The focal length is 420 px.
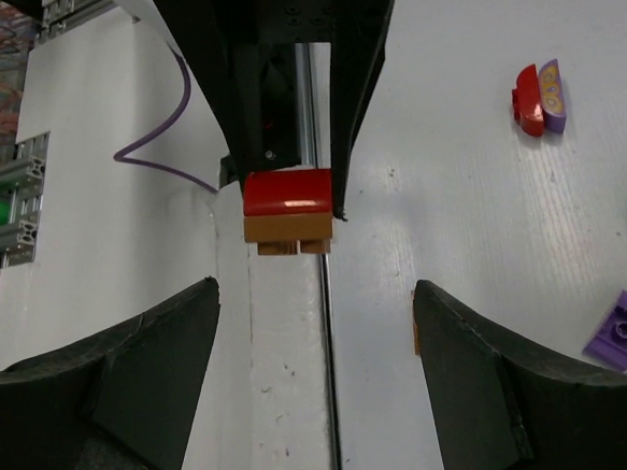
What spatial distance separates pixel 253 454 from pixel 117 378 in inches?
16.94

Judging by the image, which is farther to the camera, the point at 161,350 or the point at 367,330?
the point at 367,330

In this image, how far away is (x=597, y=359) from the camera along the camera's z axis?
342 millimetres

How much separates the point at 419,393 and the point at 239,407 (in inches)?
8.28

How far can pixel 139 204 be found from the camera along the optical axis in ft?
2.092

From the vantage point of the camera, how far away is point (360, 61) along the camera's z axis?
13.8 cm

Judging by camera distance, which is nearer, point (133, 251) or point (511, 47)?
point (511, 47)

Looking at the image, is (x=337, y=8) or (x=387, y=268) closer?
(x=337, y=8)

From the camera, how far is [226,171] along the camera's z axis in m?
0.584

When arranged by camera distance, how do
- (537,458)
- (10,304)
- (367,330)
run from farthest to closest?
(10,304)
(367,330)
(537,458)

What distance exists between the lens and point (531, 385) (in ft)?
0.201

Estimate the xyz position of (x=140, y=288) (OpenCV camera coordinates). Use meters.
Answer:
(-0.241, 0.075, 0.596)

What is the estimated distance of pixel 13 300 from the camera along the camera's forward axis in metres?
0.697

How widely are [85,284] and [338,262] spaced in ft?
1.338

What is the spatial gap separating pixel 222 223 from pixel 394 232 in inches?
9.27

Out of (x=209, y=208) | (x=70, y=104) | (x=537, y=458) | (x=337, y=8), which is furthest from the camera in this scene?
(x=70, y=104)

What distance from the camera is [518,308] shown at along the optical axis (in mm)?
381

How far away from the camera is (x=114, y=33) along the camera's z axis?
764 millimetres

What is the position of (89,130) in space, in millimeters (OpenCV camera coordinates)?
(-379, -177, 726)

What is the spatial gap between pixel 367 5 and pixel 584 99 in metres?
0.377

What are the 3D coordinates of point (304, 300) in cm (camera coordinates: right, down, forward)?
(-0.9, 7.3, 47.2)

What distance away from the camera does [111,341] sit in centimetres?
9.1

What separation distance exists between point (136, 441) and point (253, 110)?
12.3cm
